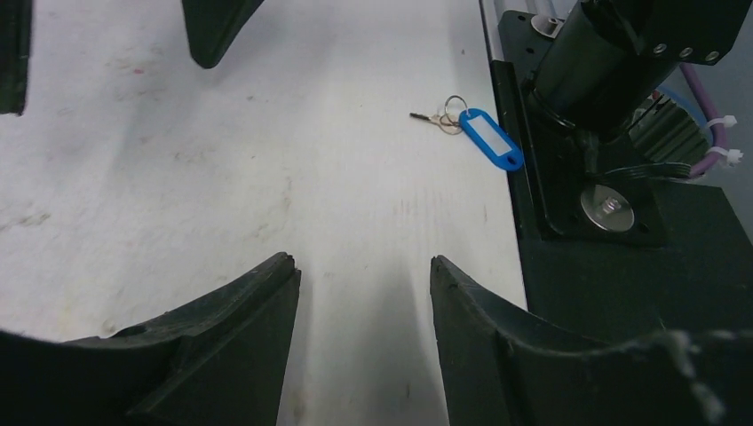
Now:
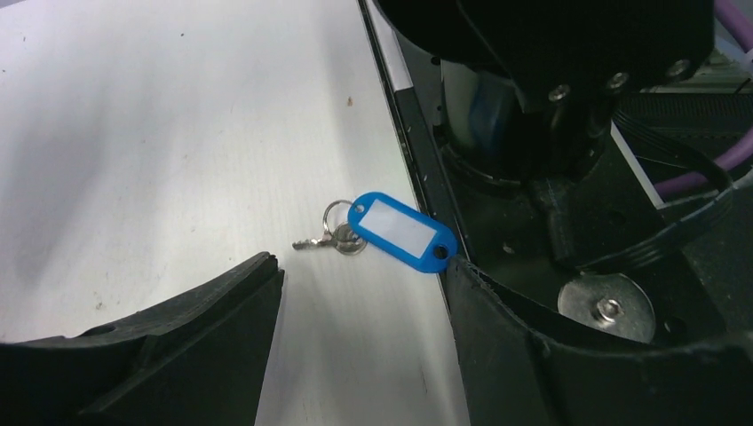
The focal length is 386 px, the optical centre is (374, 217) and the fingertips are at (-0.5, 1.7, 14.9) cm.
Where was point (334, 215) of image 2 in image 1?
[449, 107]
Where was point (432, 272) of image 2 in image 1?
[504, 169]
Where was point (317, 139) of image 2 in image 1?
[439, 64]
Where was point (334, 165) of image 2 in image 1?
[449, 82]
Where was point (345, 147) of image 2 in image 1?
[457, 76]
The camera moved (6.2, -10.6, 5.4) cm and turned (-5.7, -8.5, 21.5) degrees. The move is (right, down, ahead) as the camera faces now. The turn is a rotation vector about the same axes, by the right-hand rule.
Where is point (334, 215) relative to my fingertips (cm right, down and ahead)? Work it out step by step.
In image 1: (449, 107)
Lens distortion: small
Without the rotation = (449, 107) rotated by (5.7, 8.5, -21.5) degrees = (456, 28)
Parallax in y = 28 - 215 = -187 px
Pixels from centre = 28 - 217 = -189 px
Depth = (focal length * move down - pixels from centre * move ahead) / parallax = (386 * (-10.6) - (-189) * 5.4) / (-187) = (-4091.6 - (-1020.6)) / (-187) = -3071 / (-187) = 16.4 cm
Right of the camera = (x - centre x) * depth / focal length = (334 - 374) * 16.4 / 386 = -1.7 cm
Down from the camera = (y - centre y) * depth / focal length = (215 - 217) * 16.4 / 386 = -0.1 cm
From the fingertips = (right, down, depth) - fingertips = (-1.7, -0.1, 16.4) - (-0.5, 1.7, 14.9) = (-1.2, -1.8, 1.5) cm
Would closing now pinch that exact spot? no
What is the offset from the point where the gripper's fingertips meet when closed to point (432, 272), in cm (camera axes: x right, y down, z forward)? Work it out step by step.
In image 1: (504, 169)
Lens distortion: small
Without the rotation = (504, 169) rotated by (5.7, 8.5, -21.5) degrees = (537, 66)
Parallax in y = 66 - 272 = -206 px
Pixels from centre = 66 - 217 = -151 px
Depth = (focal length * move down - pixels from centre * move ahead) / parallax = (386 * (-10.6) - (-151) * 5.4) / (-206) = (-4091.6 - (-815.4)) / (-206) = -3276.2 / (-206) = 15.9 cm
Right of the camera = (x - centre x) * depth / focal length = (432 - 374) * 15.9 / 386 = 2.4 cm
Down from the camera = (y - centre y) * depth / focal length = (272 - 217) * 15.9 / 386 = 2.3 cm
From the fingertips = (right, down, depth) - fingertips = (2.4, 2.3, 15.9) - (-0.5, 1.7, 14.9) = (2.9, 0.6, 1.0) cm
Would closing now pinch that exact spot? maybe
